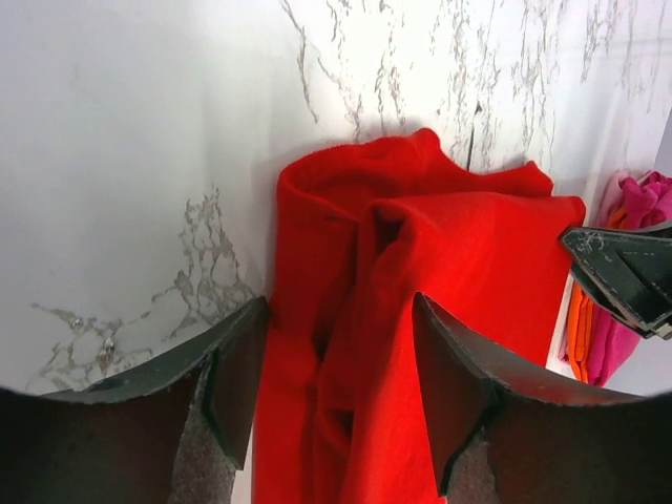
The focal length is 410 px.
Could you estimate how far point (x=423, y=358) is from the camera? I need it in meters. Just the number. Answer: 0.125
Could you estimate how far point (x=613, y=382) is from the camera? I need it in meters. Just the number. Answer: 0.704
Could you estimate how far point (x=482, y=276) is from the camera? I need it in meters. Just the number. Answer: 0.217
